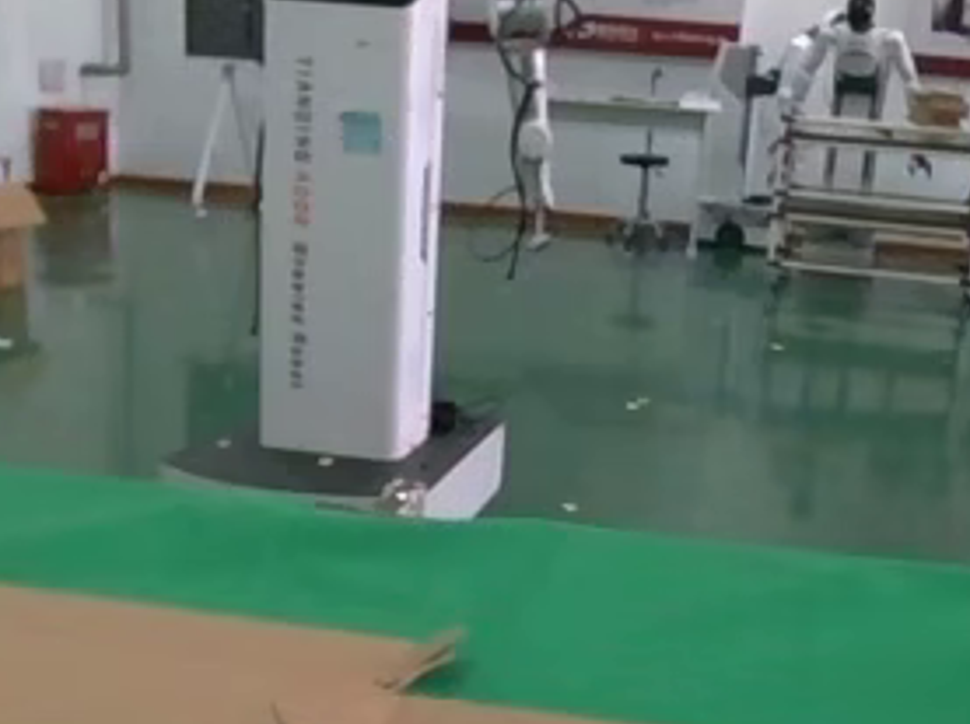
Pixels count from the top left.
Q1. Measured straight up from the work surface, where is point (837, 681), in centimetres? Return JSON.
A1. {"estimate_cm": 0.0}

